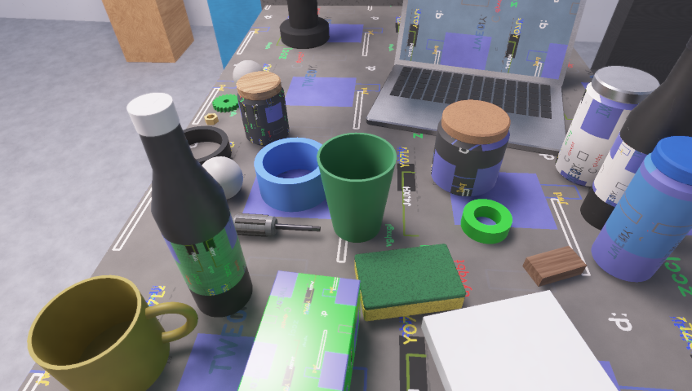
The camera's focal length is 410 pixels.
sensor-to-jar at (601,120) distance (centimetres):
48.5
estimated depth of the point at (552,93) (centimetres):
70.8
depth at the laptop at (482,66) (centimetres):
75.5
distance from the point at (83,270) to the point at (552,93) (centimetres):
147.7
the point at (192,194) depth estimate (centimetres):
32.1
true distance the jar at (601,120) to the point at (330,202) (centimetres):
33.4
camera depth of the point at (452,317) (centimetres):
39.2
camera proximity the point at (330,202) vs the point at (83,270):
point at (330,202)
